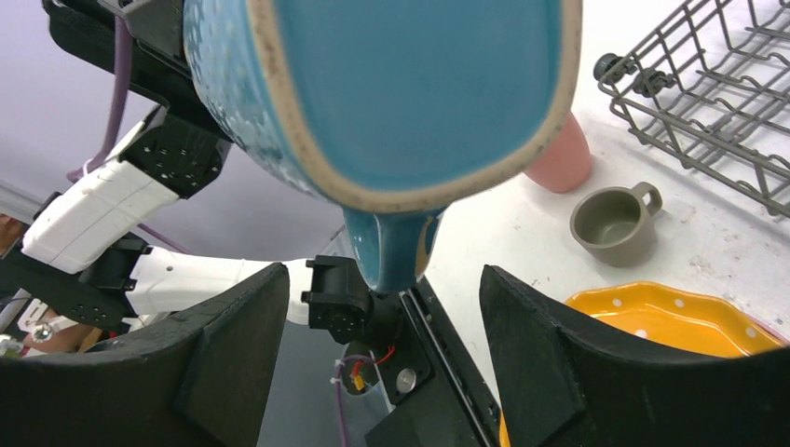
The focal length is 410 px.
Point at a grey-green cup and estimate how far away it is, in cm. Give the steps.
Position in the image: (613, 228)
Edge pixels: (616, 187), (616, 266)
Span in the image = 266 - 187 = 79 px
Actual span ≈ 7.5 cm
Depth = focal length * actual span / span in the image = 410 * 7.5 / 79 = 38.9 cm
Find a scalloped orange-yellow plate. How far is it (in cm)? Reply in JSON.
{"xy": [692, 321], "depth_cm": 29.3}
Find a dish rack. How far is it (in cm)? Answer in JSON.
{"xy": [698, 86], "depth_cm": 42.5}
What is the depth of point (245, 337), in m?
0.104
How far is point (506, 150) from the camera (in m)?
0.066
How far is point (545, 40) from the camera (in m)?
0.062
